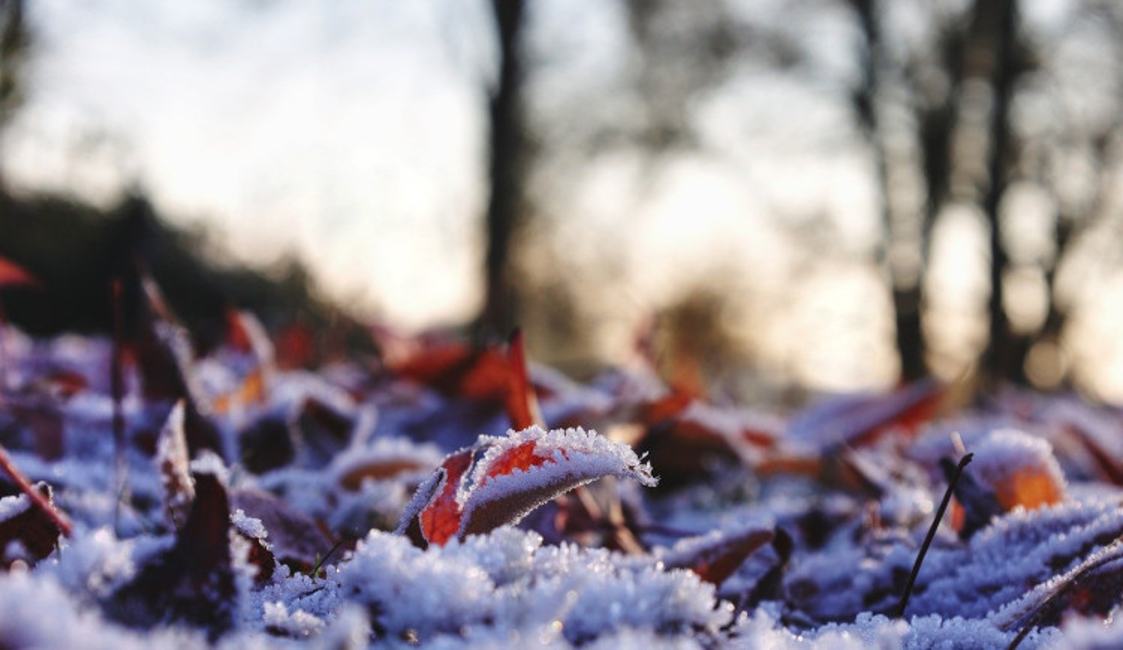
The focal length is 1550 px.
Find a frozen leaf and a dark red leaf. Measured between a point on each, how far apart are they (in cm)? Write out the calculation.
Frozen leaf: pixel (512, 481), depth ≈ 28.4 cm
Dark red leaf: pixel (719, 553), depth ≈ 32.3 cm
Offset across the image ≈ 4.6 cm
Depth offset = 32.3 − 28.4 = 3.9 cm
Distance = √(offset across the image² + depth offset²) = √(4.6² + 3.9²) = 6.0 cm
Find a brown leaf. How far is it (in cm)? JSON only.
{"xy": [187, 571], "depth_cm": 25.0}
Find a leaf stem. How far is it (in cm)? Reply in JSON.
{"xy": [932, 533], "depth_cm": 28.5}
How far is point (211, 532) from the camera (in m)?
0.253
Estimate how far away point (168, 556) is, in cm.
25.2
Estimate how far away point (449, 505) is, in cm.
29.1
